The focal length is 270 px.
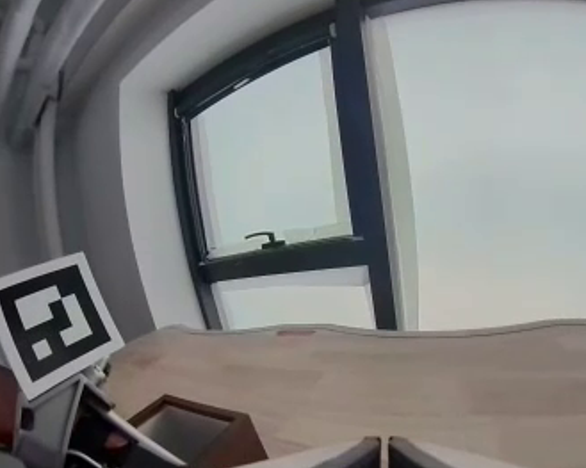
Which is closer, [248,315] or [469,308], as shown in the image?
[469,308]

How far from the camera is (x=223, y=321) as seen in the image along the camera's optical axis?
1.39 m

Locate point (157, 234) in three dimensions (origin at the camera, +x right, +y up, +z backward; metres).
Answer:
(-0.606, 0.018, -1.251)

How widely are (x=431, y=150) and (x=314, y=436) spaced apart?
862mm

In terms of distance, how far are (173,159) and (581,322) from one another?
160.9 centimetres

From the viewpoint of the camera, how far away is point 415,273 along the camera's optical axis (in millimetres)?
850

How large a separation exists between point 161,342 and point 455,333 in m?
0.87

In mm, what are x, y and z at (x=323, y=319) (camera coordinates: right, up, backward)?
(112, -341, -1055)

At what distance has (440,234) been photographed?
31.44 inches

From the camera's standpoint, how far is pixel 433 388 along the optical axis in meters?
0.28

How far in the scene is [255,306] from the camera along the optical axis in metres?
1.26

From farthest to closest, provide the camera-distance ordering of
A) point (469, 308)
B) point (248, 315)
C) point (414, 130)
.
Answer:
point (248, 315), point (414, 130), point (469, 308)

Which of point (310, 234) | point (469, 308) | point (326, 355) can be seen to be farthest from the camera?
point (310, 234)

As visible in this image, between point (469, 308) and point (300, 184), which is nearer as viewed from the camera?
point (469, 308)

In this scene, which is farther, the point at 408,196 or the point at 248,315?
the point at 248,315

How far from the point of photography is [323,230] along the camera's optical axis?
1048mm

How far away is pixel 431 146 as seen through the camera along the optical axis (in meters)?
0.81

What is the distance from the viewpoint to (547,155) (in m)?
0.59

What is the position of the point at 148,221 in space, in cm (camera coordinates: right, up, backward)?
(-63.5, 7.4, -122.9)

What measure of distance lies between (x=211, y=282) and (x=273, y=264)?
41.3 centimetres

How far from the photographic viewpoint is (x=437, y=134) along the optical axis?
31.24 inches

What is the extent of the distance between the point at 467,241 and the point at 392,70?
641 millimetres

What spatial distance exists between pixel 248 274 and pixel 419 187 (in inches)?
30.89
